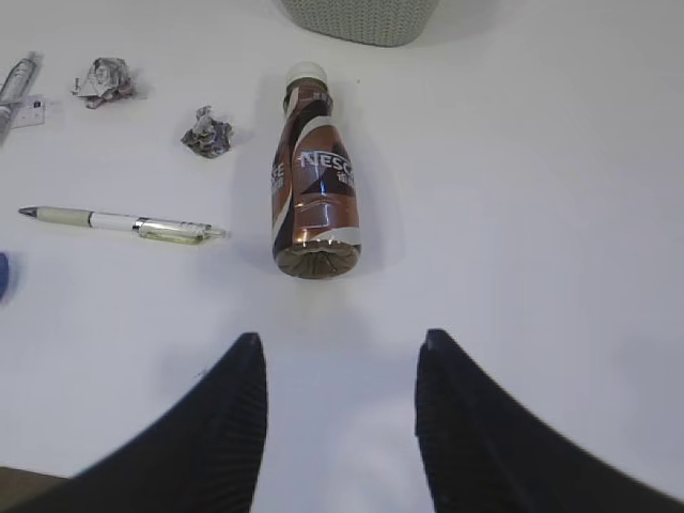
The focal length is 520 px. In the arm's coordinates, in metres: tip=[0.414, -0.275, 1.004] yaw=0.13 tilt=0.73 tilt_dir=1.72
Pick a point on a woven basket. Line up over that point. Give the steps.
Woven basket: pixel (371, 21)
Where the gripper would land: (338, 382)
Offset right in the picture ~ 0.027 m
Offset up in the picture ~ 0.279 m
Picture right, in the arm's axes = (cos(yaw), sin(yaw)) = (cos(0.13), sin(0.13)) = (0.992, 0.130)
Picture up, in the arm's axes = (-sin(yaw), cos(yaw)) = (-0.130, 0.992)
Move = offset right * picture right + offset up * picture up = 0.027 * (0.992, 0.130) + 0.279 * (-0.130, 0.992) = (-0.009, 0.280) m
New position = tip + move = (0.414, -0.275) + (-0.009, 0.280) = (0.405, 0.005) m
Length of the move = sqrt((-0.009)**2 + 0.280**2) = 0.280 m
Lined up to begin with (within 0.02 m)? 0.280 >= 0.02, so no
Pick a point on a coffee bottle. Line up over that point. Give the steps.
Coffee bottle: pixel (316, 235)
Where the gripper would land: (338, 382)
Offset right in the picture ~ -0.013 m
Offset up in the picture ~ 0.084 m
Picture right, in the arm's axes = (cos(yaw), sin(yaw)) = (cos(0.13), sin(0.13)) = (0.992, 0.130)
Picture up, in the arm's axes = (-sin(yaw), cos(yaw)) = (-0.130, 0.992)
Move = offset right * picture right + offset up * picture up = -0.013 * (0.992, 0.130) + 0.084 * (-0.130, 0.992) = (-0.024, 0.082) m
New position = tip + move = (0.414, -0.275) + (-0.024, 0.082) = (0.390, -0.193) m
Length of the move = sqrt((-0.024)**2 + 0.082**2) = 0.085 m
Lined up to begin with (within 0.02 m)? 0.085 >= 0.02, so no
